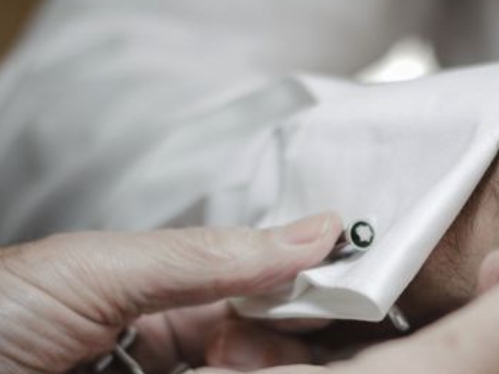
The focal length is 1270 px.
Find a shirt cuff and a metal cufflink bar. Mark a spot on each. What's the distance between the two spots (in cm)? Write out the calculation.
Shirt cuff: pixel (391, 175), depth ≈ 32.5 cm
Metal cufflink bar: pixel (358, 246), depth ≈ 32.0 cm
Offset across the image ≈ 2.0 cm
Depth offset = 32.5 - 32.0 = 0.5 cm
Distance = √(offset across the image² + depth offset²) = √(2.0² + 0.5²) = 2.1 cm
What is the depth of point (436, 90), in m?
0.325
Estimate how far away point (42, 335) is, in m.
0.336
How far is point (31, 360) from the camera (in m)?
0.337
